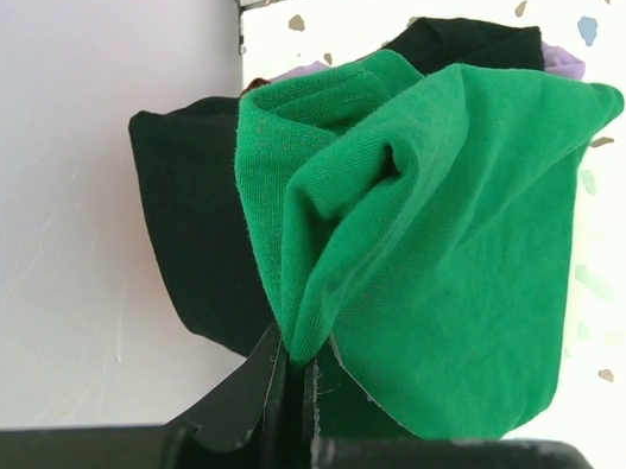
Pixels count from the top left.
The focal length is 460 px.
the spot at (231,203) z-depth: 0.305 metres
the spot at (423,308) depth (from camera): 0.199 metres
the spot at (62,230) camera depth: 0.330 metres
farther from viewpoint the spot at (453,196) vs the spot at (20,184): the spot at (20,184)
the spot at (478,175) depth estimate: 0.189 metres
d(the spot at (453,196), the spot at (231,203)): 0.161 metres
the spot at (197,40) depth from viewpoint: 0.438 metres
